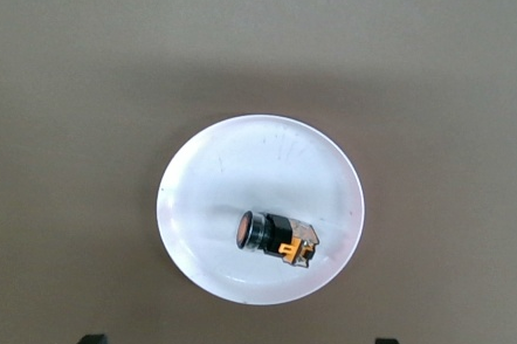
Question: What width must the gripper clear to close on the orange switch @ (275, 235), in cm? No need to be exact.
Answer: That'd be about 4 cm.

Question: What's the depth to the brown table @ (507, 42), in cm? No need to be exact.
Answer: Somewhere near 38 cm.

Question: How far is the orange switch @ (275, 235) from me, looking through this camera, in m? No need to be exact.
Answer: 0.39 m or so.

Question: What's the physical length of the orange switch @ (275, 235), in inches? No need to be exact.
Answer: About 3 in.

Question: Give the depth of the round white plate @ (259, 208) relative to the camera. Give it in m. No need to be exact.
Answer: Approximately 0.42 m.

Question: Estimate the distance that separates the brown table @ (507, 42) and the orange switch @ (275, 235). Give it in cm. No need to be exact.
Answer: Approximately 25 cm.

